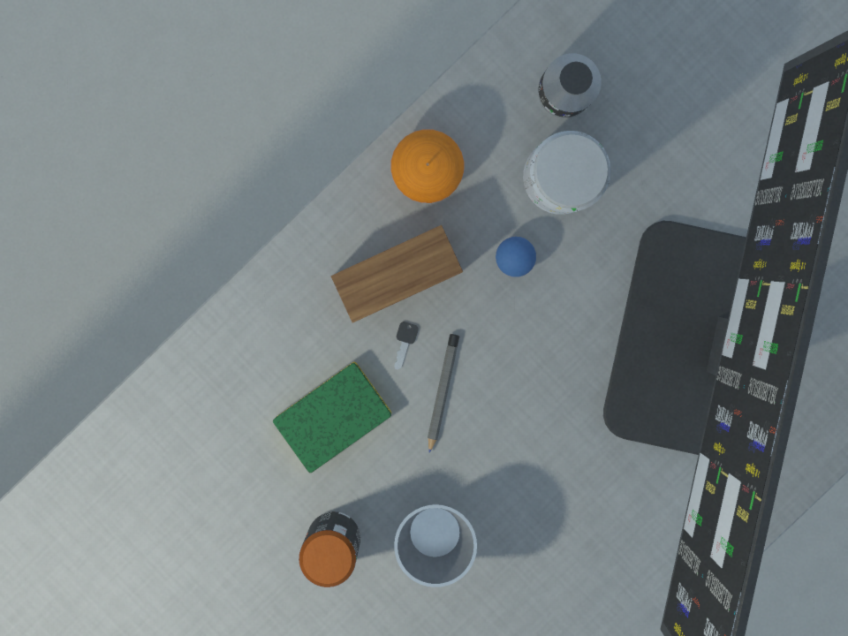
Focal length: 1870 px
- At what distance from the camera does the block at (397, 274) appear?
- 1.79 metres
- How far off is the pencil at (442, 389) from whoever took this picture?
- 1.84 metres
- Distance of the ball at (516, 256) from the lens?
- 1.81 metres
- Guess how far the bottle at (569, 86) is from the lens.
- 1.71 metres
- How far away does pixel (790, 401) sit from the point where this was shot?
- 1.40 metres
